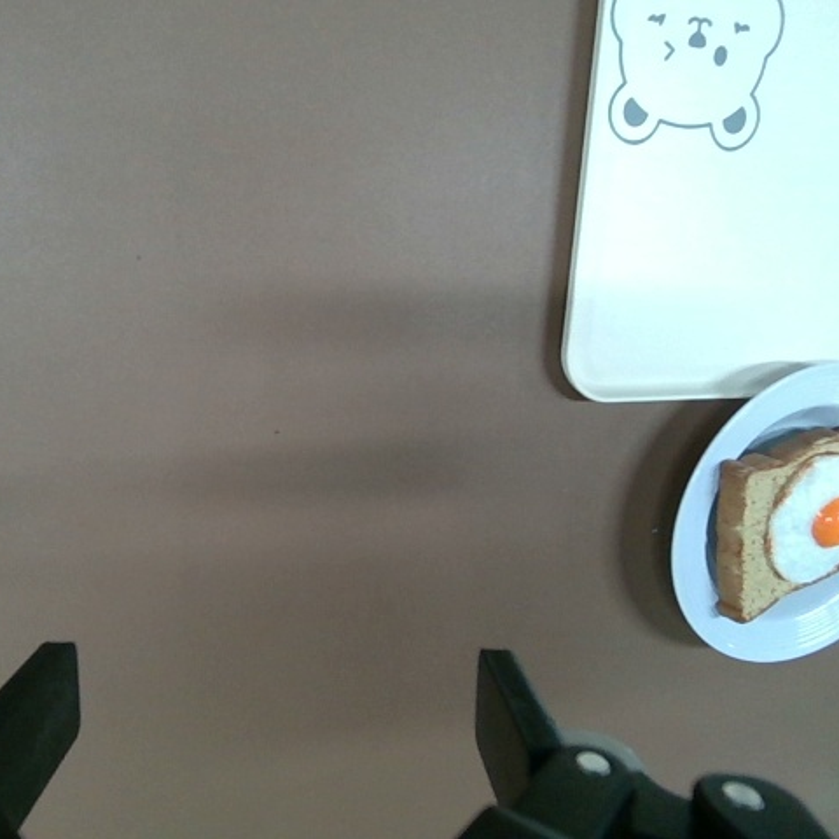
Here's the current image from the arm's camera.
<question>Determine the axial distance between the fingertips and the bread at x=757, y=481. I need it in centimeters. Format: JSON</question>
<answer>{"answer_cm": 26.5}</answer>
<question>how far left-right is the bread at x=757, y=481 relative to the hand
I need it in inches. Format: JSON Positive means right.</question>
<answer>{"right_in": 11.3}</answer>
